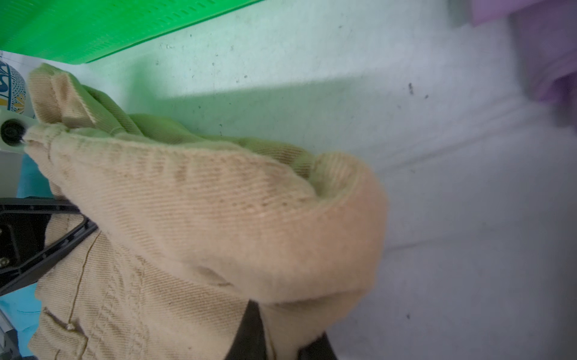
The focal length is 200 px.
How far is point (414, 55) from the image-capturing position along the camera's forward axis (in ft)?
0.280

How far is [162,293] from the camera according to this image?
12.0cm

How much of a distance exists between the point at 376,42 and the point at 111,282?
0.699ft

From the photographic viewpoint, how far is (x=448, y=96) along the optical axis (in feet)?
0.263

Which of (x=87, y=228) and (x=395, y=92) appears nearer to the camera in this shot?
(x=395, y=92)

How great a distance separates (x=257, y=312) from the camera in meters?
0.067

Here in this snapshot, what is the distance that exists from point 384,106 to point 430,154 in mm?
27

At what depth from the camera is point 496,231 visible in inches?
2.92

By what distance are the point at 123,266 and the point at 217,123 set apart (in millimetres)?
111

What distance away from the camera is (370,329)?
0.093 metres

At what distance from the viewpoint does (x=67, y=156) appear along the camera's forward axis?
9.6cm

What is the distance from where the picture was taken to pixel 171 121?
139 millimetres

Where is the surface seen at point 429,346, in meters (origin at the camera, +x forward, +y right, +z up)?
(0.083, 0.060, -0.064)

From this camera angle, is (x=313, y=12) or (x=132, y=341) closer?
(x=313, y=12)

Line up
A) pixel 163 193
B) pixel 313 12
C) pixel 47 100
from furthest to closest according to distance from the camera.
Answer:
1. pixel 47 100
2. pixel 313 12
3. pixel 163 193

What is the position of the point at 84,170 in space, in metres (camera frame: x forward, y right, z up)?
(0.090, -0.088, 0.004)

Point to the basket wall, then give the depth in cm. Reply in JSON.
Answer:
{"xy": [93, 25], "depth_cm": 14.4}

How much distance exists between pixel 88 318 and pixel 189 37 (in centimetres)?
21.3
